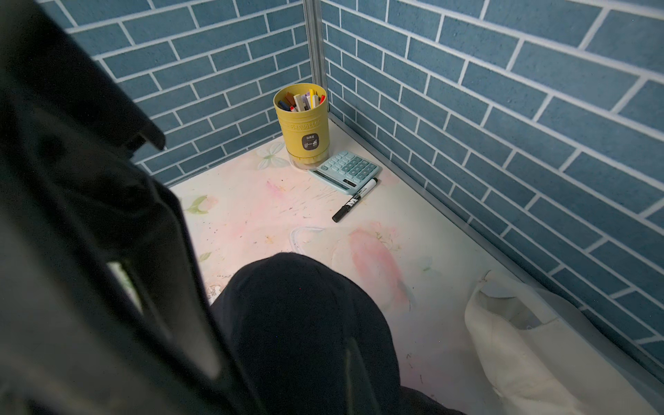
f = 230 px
| camera depth of the calculator near <345, 172> | 568 millimeters |
| farther from camera (the point at <358, 119> vs the point at <453, 214>) | the point at <358, 119> |
| measured depth of the point at <576, 103> | 281 millimeters |
| range delta the marker near <356, 200> minus the point at <442, 332> | 151 millimeters |
| the point at <448, 331> camera depth | 384 millimeters |
| est. distance the calculator near <345, 172> to the marker near <356, 200> | 79 millimeters |
